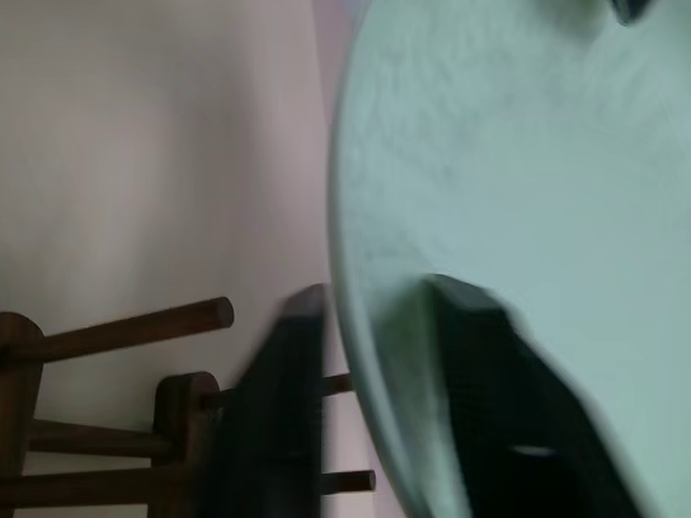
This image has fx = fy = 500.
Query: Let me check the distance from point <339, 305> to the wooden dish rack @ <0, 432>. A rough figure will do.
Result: Straight line: 116 mm.
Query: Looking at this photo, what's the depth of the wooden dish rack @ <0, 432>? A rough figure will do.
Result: I'd say 135 mm.
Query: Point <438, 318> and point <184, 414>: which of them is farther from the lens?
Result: Point <184, 414> is the more distant one.
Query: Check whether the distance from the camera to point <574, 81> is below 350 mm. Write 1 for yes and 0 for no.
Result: 1
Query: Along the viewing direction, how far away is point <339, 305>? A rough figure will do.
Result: It's roughly 83 mm from the lens.
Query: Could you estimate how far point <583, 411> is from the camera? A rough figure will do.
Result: About 68 mm.
